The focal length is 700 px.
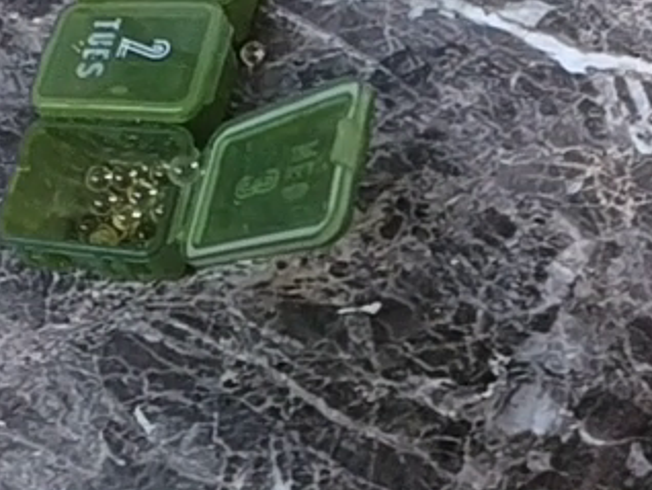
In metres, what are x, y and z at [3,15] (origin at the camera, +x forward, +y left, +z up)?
(0.181, 0.093, 0.067)

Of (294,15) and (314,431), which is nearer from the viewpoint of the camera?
(314,431)

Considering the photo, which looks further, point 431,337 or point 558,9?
point 558,9

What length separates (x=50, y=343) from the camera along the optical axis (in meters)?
0.145

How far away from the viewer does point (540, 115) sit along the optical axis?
152mm

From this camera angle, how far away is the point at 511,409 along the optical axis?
0.130 meters

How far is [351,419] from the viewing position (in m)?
0.133

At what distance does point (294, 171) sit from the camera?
115mm

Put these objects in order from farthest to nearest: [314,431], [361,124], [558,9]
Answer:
[558,9] > [314,431] > [361,124]

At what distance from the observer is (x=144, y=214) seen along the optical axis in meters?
0.145

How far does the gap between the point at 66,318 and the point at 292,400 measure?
0.176 ft

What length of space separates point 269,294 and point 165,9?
0.065 meters

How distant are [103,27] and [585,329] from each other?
4.69 inches

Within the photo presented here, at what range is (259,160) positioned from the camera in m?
0.123

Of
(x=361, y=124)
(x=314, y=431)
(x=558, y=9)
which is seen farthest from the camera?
(x=558, y=9)

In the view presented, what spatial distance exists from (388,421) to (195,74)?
0.078 meters

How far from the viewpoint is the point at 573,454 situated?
0.126 m

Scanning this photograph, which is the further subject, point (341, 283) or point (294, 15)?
point (294, 15)

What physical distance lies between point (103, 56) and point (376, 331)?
0.081 metres

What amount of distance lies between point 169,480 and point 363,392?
0.043 meters

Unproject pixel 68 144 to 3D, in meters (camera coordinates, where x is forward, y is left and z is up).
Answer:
(0.145, 0.056, 0.022)

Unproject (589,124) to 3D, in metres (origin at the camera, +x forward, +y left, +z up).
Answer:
(0.150, -0.059, 0.028)

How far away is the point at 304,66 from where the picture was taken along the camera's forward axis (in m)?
0.162
